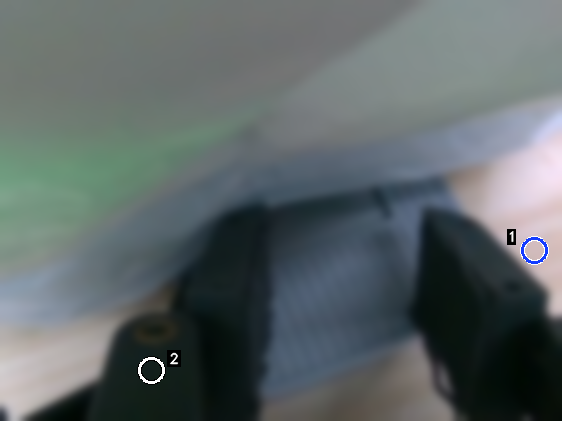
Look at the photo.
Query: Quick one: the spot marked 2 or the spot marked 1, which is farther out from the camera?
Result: the spot marked 1
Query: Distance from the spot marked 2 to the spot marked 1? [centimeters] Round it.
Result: 11 cm
